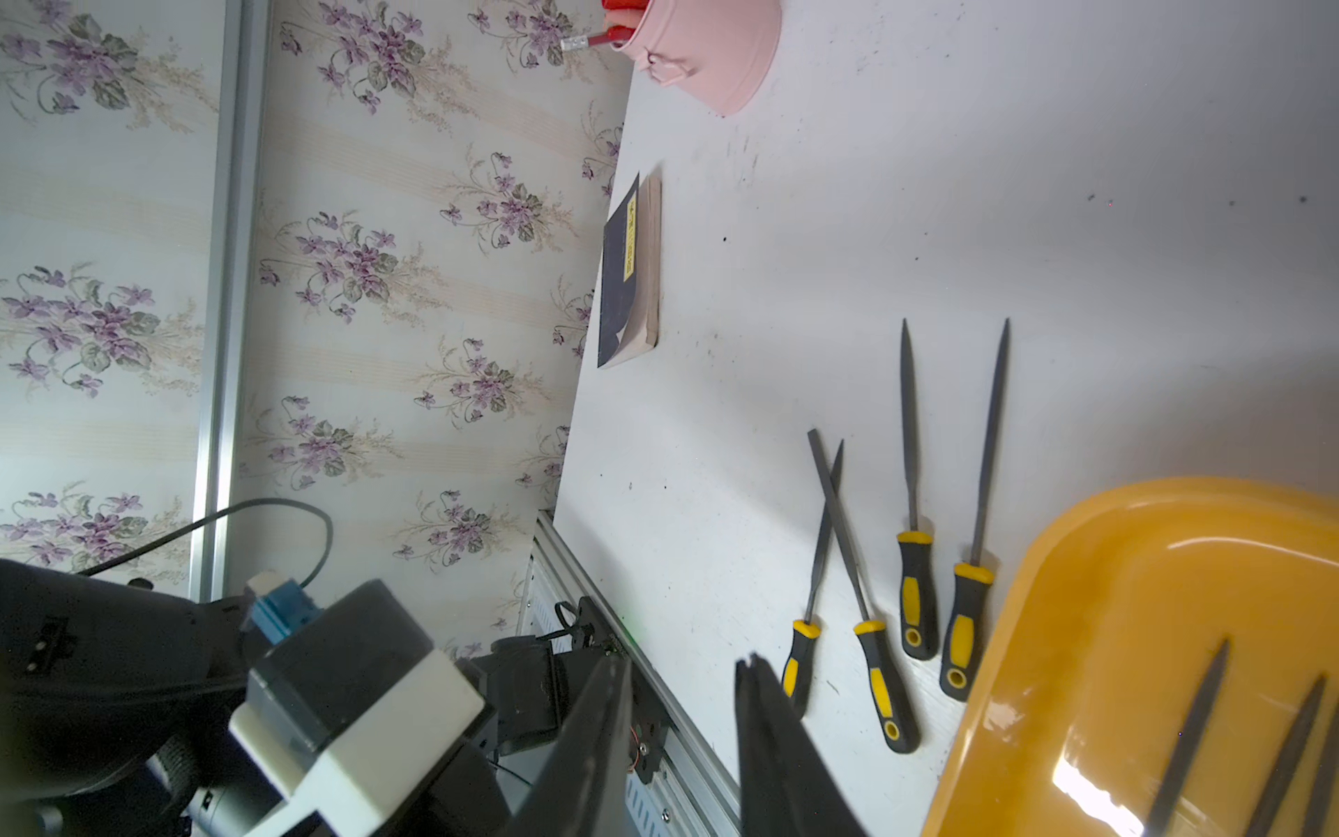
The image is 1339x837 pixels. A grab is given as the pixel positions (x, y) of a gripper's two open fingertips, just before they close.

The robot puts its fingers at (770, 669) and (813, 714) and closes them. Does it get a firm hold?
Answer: No

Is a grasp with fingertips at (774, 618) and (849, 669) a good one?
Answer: Yes

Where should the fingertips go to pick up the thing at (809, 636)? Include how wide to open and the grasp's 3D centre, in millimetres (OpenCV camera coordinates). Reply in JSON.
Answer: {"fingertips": [[776, 622], [850, 637]], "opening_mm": 61, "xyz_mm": [91, 131, 311]}

